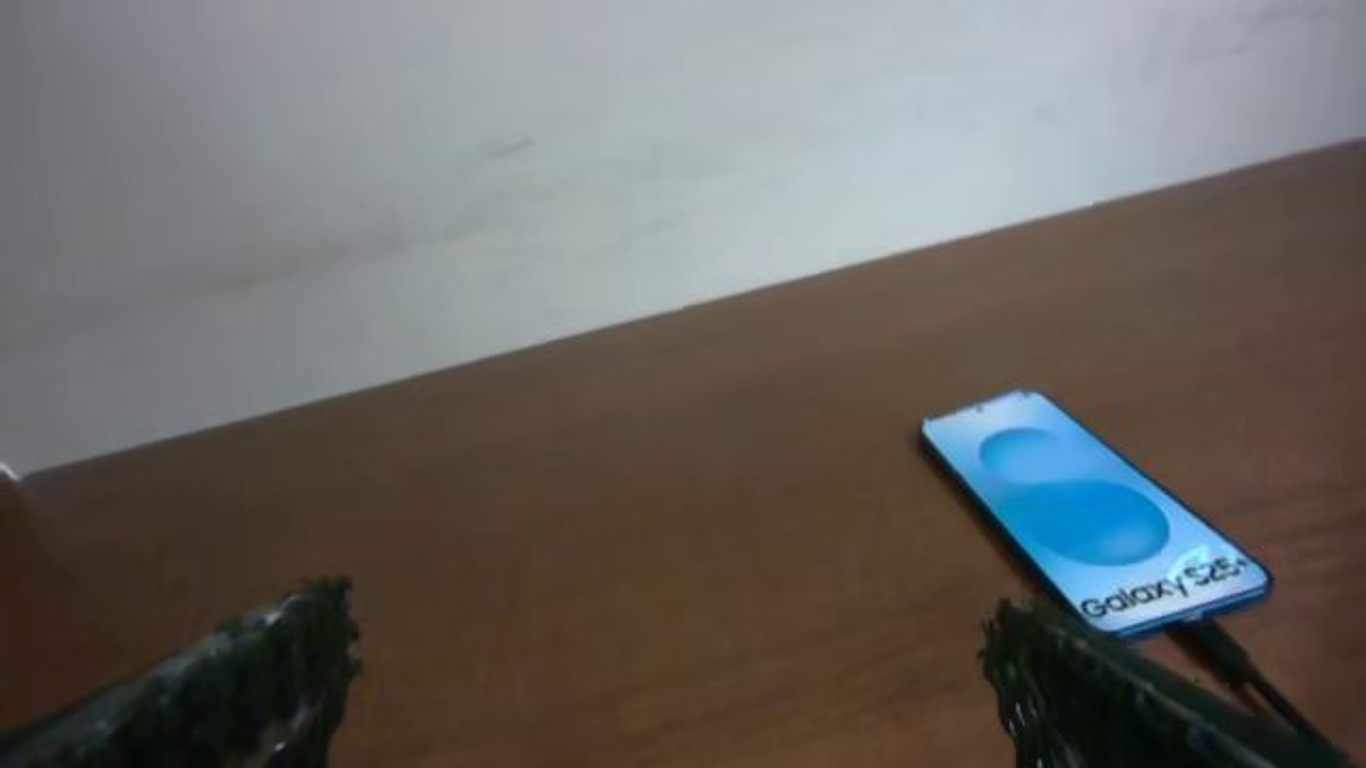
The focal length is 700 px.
Guess the length of the phone. Roughly 157 mm.
